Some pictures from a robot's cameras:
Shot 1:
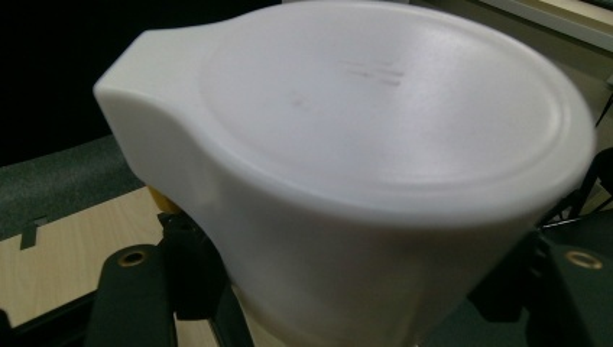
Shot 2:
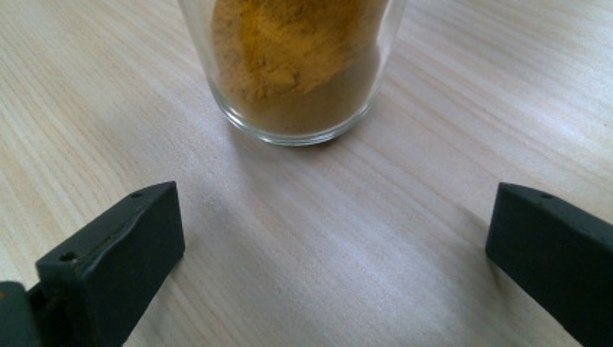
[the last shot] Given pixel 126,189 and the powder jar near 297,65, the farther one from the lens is pixel 126,189.
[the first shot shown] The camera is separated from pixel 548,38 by 1134 mm.
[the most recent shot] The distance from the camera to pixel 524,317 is 111 mm.
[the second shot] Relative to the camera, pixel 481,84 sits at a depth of 164 mm.
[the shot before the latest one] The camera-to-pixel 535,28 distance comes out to 1158 mm.
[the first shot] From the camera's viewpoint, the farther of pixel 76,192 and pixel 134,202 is pixel 76,192.
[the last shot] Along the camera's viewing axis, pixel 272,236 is 126 mm out.
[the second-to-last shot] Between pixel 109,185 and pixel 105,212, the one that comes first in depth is pixel 105,212.
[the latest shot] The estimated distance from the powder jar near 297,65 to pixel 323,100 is 20 mm.
